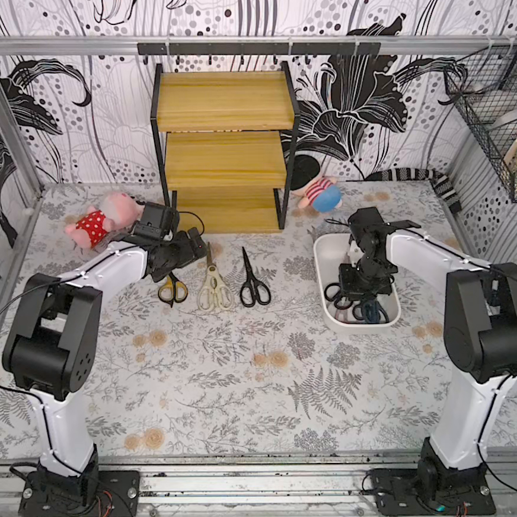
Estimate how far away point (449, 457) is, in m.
0.633
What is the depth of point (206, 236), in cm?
112.2
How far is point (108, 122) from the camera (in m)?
1.116
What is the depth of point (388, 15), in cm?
91.4
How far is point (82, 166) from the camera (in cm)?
122.8
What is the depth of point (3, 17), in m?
0.904
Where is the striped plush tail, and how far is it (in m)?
(440, 181), 1.234 m
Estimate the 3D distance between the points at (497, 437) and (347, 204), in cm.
61.5
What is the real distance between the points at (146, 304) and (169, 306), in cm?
5.8
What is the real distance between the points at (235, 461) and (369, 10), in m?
0.940
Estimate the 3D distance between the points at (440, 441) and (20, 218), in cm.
111.8
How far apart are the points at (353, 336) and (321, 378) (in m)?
0.123
